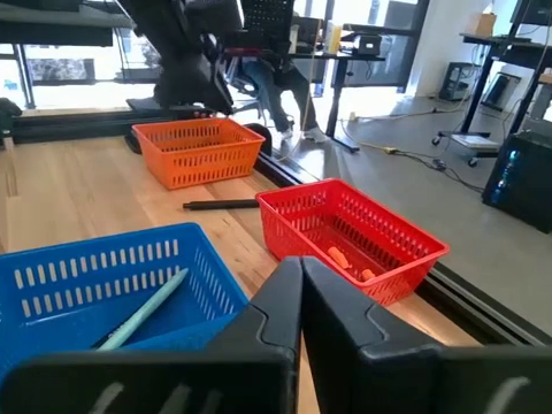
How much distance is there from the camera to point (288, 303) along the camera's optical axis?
0.075 metres

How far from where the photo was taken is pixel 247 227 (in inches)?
16.64

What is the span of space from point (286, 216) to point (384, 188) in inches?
95.29

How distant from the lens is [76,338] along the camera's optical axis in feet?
0.855

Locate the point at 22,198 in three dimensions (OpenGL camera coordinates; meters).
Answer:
(-0.292, 0.010, -0.417)

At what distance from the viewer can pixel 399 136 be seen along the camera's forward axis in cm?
382.9

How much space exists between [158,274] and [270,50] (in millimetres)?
2345

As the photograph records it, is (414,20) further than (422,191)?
Yes

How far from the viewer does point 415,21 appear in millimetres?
4732

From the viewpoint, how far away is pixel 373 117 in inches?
167.95

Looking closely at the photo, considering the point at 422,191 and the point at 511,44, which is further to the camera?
the point at 511,44

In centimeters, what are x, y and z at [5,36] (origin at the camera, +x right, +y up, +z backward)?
(-59.6, 37.6, -79.5)

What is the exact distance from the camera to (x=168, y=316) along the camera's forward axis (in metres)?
0.288

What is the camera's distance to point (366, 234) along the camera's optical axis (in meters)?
0.399

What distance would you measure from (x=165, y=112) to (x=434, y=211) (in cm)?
225.8

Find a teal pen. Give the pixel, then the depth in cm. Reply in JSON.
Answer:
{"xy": [142, 309], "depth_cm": 26.9}

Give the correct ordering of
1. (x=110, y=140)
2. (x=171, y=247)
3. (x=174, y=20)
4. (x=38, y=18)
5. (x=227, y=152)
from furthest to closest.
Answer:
(x=38, y=18) > (x=110, y=140) > (x=227, y=152) > (x=174, y=20) > (x=171, y=247)

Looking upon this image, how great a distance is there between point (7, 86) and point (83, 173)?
11.174ft
